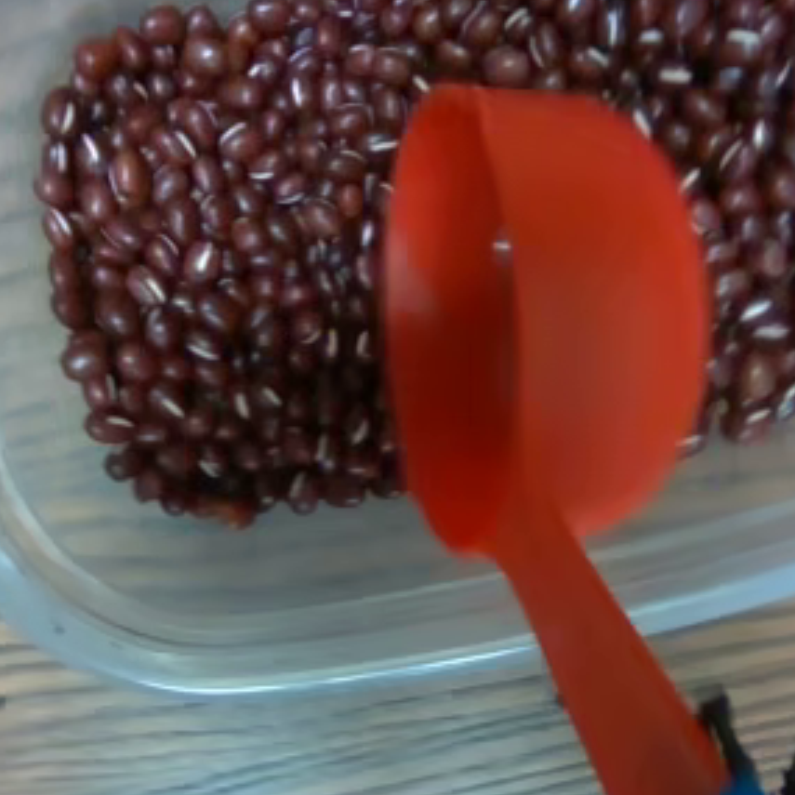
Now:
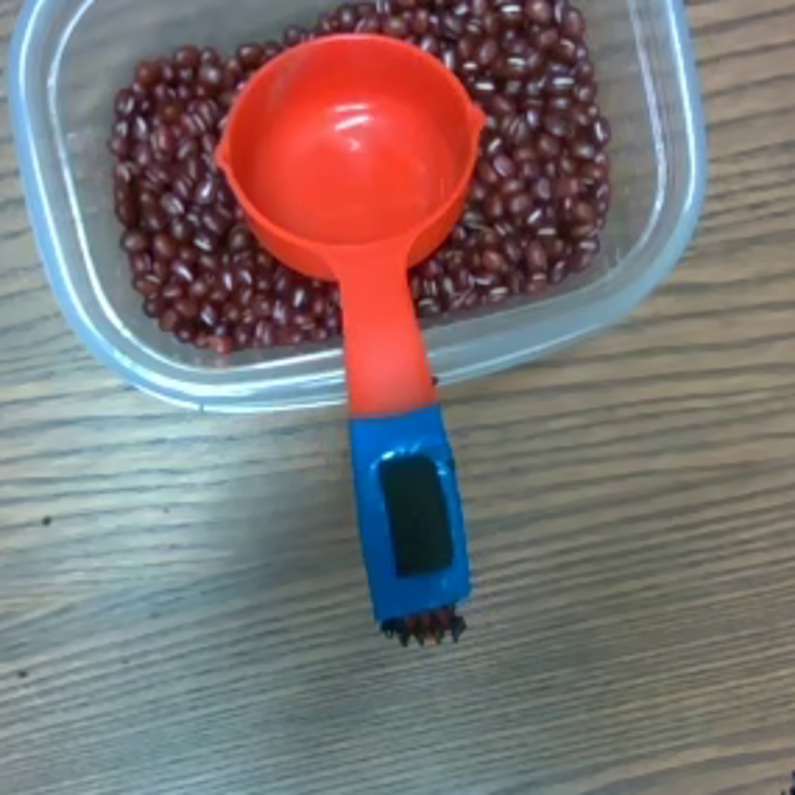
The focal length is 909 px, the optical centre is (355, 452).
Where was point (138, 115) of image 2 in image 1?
[84, 131]
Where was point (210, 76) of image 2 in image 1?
[205, 57]
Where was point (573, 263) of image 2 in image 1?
out of view
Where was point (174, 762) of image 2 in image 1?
out of view
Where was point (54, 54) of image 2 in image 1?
out of view
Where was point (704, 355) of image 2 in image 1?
out of view
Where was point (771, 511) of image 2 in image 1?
out of view
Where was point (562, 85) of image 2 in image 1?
out of view
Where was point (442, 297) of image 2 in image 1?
hidden
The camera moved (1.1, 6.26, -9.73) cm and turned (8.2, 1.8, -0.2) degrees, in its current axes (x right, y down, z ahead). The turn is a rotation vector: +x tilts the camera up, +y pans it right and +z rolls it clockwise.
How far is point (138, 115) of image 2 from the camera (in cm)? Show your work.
In image 1: (84, 131)
Lens distortion: small
Corrected for the turn = (84, 131) rotated by (-8.2, -1.8, 0.2) degrees = (65, 268)
Shift in y = 268 - 115 = 153 px
Pixels from centre = 268 - 452 = -184 px
Depth = (focal length * move down - pixels from centre * move ahead) / shift = (909 * 6.26 - (-184) * (-9.73)) / 153 = (5690.34 - 1790.32) / 153 = 3900.02 / 153 = 25.5 cm
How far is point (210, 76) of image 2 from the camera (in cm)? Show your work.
In image 1: (205, 57)
Lens distortion: small
Corrected for the turn = (205, 57) rotated by (-8.2, -1.8, 0.2) degrees = (185, 201)
Shift in y = 201 - 76 = 125 px
Pixels from centre = 201 - 452 = -251 px
Depth = (focal length * move down - pixels from centre * move ahead) / shift = (909 * 6.26 - (-251) * (-9.73)) / 125 = (5690.34 - 2442.23) / 125 = 3248.11 / 125 = 26.0 cm
